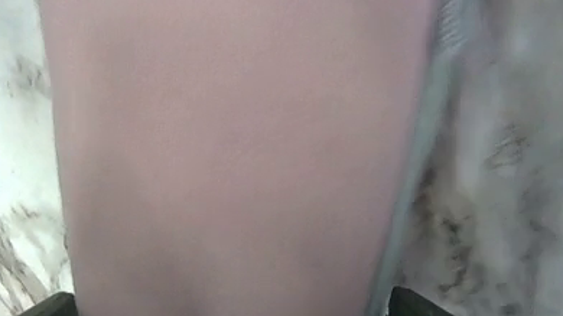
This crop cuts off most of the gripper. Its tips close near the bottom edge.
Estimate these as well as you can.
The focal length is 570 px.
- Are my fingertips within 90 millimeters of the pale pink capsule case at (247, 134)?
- Yes.
